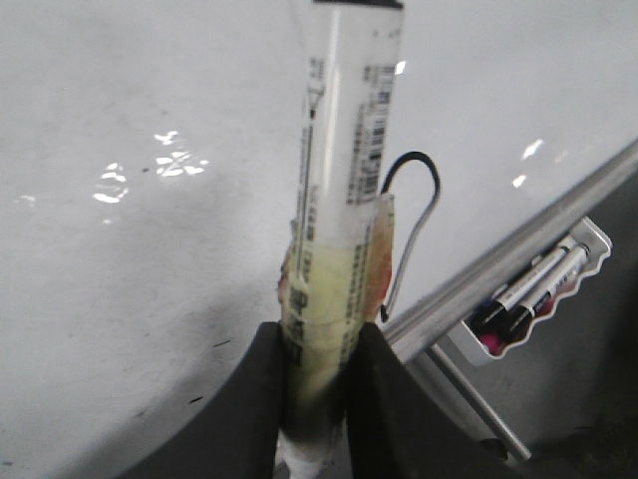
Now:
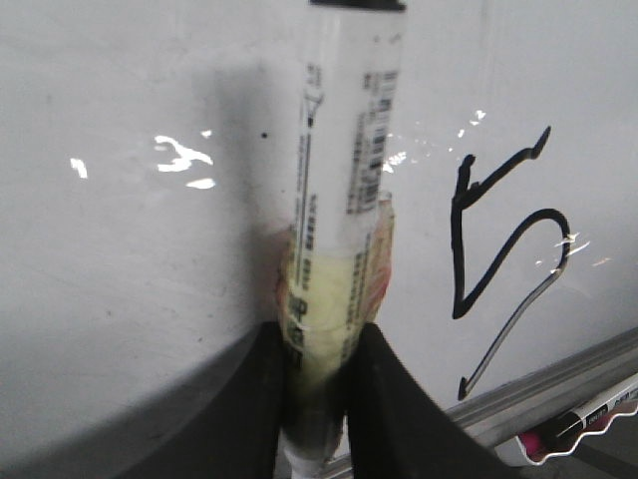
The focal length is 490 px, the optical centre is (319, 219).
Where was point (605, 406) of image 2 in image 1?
[548, 293]
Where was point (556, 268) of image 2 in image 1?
[435, 197]
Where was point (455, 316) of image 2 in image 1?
hidden
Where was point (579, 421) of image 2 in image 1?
[528, 311]
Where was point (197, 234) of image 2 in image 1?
[120, 259]
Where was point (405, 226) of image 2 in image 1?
[292, 202]
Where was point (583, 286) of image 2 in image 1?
[464, 204]
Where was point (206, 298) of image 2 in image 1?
[144, 305]
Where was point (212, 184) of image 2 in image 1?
[119, 217]
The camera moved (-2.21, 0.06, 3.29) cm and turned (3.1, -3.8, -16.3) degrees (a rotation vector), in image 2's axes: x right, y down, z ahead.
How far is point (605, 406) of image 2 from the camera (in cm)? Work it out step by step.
Same point in image 1: (548, 293)
Lens distortion: small
Corrected for the turn = (548, 293) rotated by (-3.1, 3.8, 16.3) degrees = (556, 392)
Shift in x = 556 - 605 = -49 px
Pixels from centre = 556 - 319 = 237 px
Depth = (focal length * move right - pixels from centre * move ahead) / shift = (490 * (-2.21) - 237 * 3.29) / (-49) = (-1082.9 - 779.73) / (-49) = -1862.63 / (-49) = 38.0 cm
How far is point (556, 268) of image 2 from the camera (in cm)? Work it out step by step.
Same point in image 1: (435, 197)
Lens distortion: small
Corrected for the turn = (435, 197) rotated by (-3.1, 3.8, 16.3) degrees = (467, 262)
Shift in x = 467 - 556 = -89 px
Pixels from centre = 467 - 319 = 148 px
Depth = (focal length * move right - pixels from centre * move ahead) / shift = (490 * (-2.21) - 148 * 3.29) / (-89) = (-1082.9 - 486.92) / (-89) = -1569.82 / (-89) = 17.6 cm
